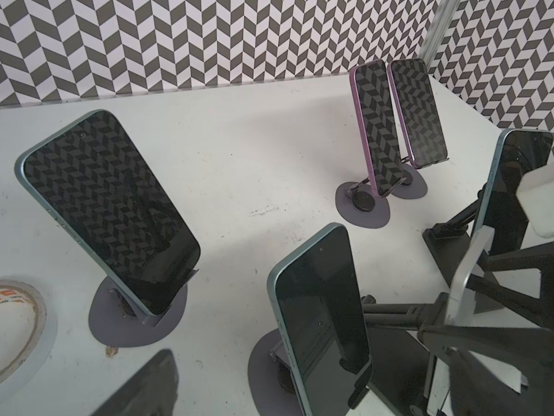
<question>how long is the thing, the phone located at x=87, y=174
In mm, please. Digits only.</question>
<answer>151</answer>
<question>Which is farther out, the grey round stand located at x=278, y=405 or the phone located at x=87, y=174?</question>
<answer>grey round stand</answer>
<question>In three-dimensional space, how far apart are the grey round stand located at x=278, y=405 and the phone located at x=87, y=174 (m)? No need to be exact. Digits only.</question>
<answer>0.23</answer>
